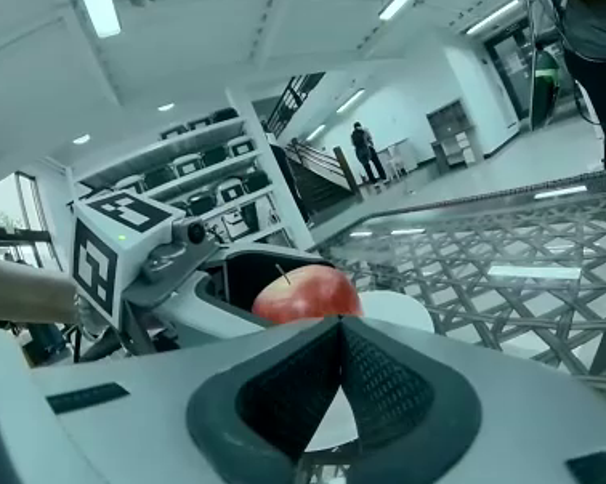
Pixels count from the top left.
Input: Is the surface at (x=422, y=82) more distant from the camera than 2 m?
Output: yes
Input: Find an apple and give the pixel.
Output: (x=303, y=295)
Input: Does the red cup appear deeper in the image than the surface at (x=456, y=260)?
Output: I'd need a view that shows the red cup, and this one doesn't.
